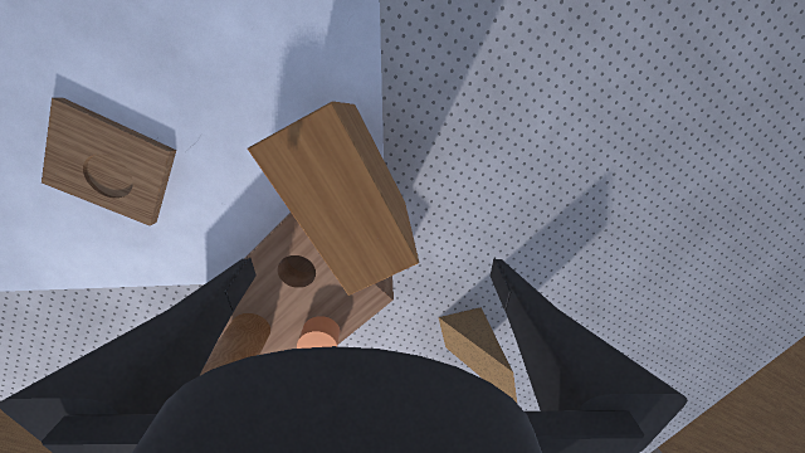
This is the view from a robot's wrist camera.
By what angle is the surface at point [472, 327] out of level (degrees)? 90
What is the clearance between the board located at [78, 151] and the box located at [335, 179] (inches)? 4.2
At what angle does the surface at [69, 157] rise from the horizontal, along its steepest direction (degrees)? 0
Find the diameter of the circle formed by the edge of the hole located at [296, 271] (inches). 1.2
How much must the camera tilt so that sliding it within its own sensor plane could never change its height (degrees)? 22
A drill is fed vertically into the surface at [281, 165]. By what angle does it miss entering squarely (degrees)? 0
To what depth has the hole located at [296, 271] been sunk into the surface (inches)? 1.0
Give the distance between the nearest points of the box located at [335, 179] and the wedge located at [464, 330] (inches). 5.3
